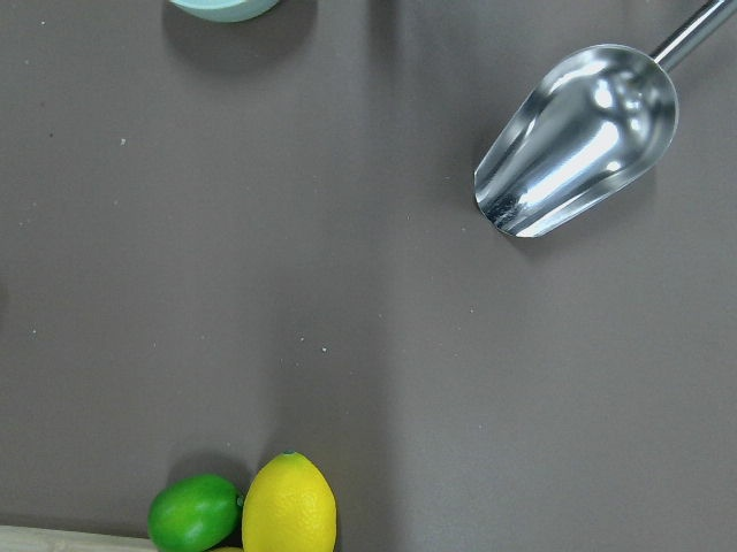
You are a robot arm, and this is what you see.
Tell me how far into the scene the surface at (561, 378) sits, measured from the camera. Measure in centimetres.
39.9 cm.
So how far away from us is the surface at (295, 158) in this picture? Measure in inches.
17.2 in.
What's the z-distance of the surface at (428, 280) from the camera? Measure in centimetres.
41.6 cm.
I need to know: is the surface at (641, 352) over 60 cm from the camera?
No.
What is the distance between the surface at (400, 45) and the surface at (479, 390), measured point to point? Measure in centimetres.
28.2 cm.
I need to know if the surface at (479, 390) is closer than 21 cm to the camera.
No.
